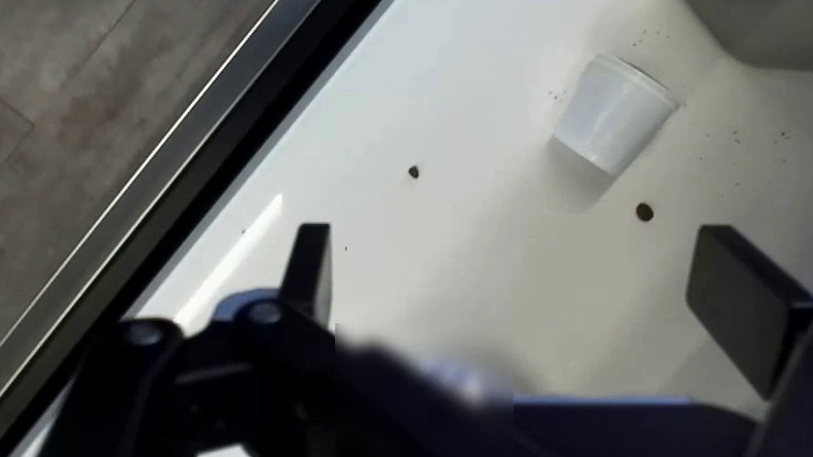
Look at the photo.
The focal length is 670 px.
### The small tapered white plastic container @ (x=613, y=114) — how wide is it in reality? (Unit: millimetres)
Approximately 43 millimeters

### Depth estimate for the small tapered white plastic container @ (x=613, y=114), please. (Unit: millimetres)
Approximately 304 millimeters

